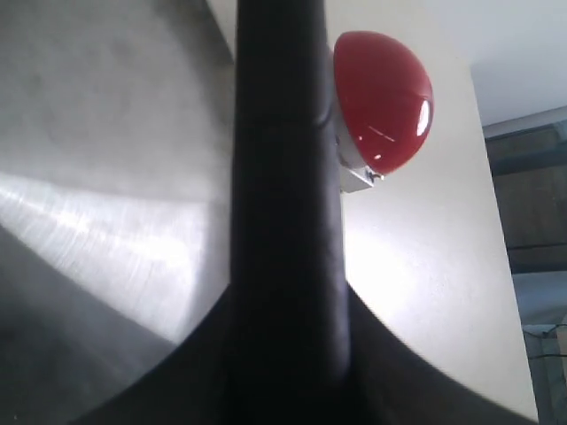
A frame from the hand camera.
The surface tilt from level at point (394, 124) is 44 degrees.
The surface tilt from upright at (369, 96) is 43 degrees.
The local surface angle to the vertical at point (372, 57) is 42 degrees.
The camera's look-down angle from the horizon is 34 degrees.
